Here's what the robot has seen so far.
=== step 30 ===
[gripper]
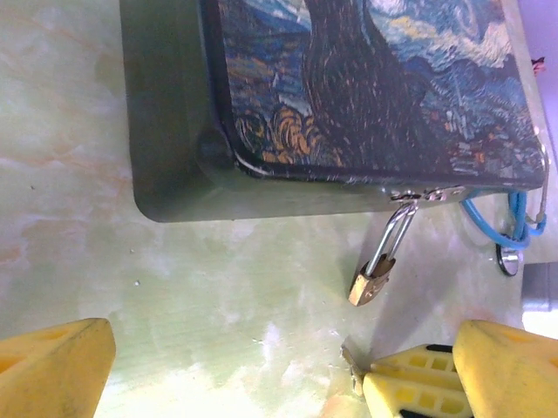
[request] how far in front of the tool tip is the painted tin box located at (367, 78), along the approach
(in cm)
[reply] 6.6
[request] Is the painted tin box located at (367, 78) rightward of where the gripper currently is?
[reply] yes
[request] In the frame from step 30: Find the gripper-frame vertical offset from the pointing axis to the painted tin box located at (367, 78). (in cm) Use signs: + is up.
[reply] 5.3
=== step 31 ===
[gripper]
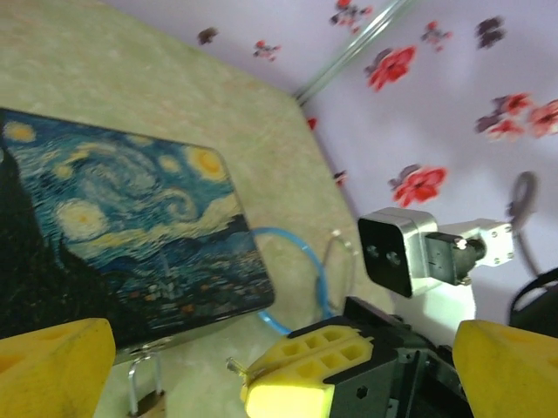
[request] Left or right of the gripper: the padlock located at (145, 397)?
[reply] left
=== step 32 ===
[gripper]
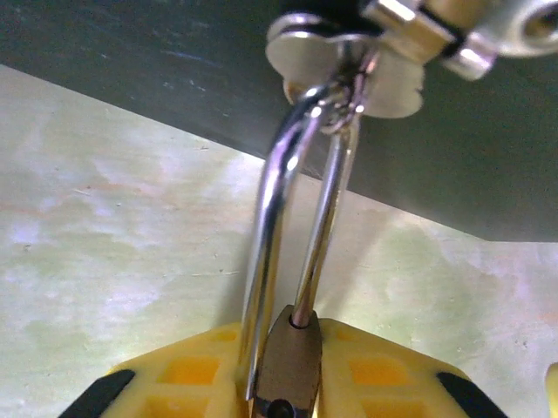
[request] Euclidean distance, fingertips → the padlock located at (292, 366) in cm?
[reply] 2.7
